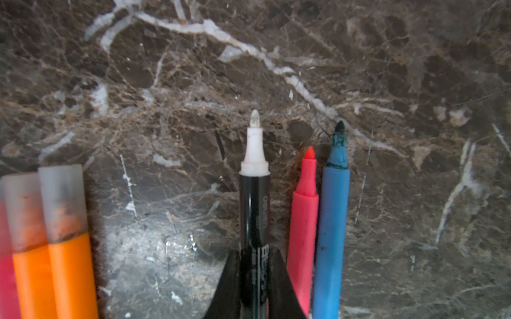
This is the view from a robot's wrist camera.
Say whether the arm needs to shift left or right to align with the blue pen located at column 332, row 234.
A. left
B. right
B. right

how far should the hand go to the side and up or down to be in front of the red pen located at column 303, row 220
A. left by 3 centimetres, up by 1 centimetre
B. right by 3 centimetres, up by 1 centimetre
B. right by 3 centimetres, up by 1 centimetre

